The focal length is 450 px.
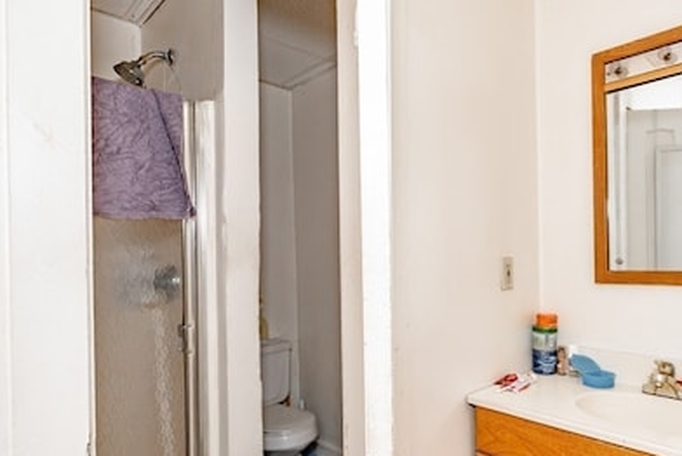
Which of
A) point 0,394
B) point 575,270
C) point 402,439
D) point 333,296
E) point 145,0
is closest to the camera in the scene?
point 0,394

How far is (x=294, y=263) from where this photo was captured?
313 centimetres

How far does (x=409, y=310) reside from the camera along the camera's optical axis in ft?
4.01

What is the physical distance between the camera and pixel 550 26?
63.9 inches

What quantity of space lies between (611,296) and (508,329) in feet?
1.20

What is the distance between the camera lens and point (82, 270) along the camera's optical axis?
2.47ft

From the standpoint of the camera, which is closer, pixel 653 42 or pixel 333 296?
pixel 653 42

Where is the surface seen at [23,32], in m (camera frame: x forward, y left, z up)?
(0.73, 0.42, 0.26)

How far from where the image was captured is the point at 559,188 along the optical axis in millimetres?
1564

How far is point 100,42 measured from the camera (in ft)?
7.42

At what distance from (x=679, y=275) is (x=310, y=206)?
2.15 metres

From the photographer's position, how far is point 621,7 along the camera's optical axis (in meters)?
1.42

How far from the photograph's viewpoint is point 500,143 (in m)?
1.50

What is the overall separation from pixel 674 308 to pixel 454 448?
811mm

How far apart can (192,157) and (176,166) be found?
358mm

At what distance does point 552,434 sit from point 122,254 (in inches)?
56.5

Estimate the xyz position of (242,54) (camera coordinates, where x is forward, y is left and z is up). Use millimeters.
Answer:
(1701, 317, 592)

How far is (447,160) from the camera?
134 centimetres

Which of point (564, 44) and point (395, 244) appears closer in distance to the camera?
point (395, 244)

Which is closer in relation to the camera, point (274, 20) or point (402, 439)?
point (402, 439)

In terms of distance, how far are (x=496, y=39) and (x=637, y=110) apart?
0.53m

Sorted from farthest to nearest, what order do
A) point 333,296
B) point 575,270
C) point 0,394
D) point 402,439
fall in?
1. point 333,296
2. point 575,270
3. point 402,439
4. point 0,394

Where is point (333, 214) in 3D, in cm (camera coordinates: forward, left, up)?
(277, 2, 7)
